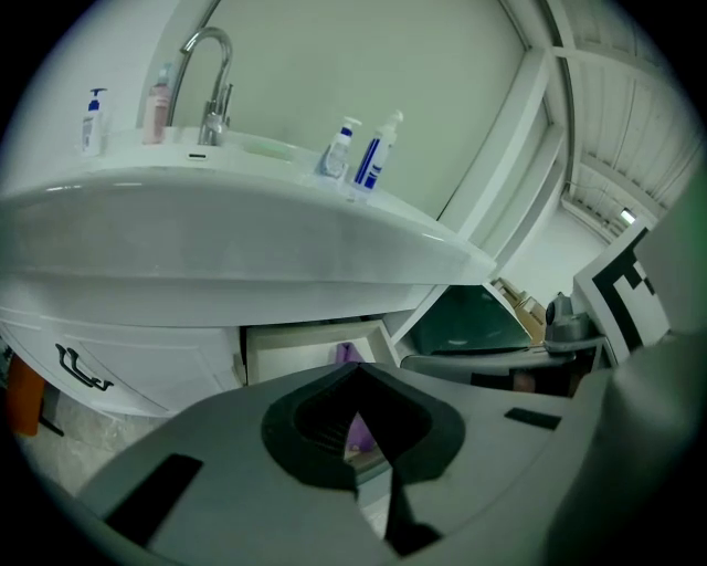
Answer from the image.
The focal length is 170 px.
What's the z-distance of the drawer seen at (292, 348) from the camera in inches? Answer in a sentence. -> From the lens, the drawer seen at (292, 348) is about 10.8 inches away.
How far into the scene is point (455, 249), counting from the camera in inches? Answer in a sentence. -> Point (455, 249) sits 5.3 inches from the camera.
Compared with point (294, 292), is point (257, 379) closer to the camera? -> No
If I'm looking through this camera, how far away is point (464, 253) in inches? Answer in a sentence. -> From where the picture was taken, point (464, 253) is about 5.8 inches away.
How far does point (244, 306) lie from the point of view of this shot in inches? Answer in a sentence. -> Relative to the camera, point (244, 306) sits at a depth of 5.1 inches.
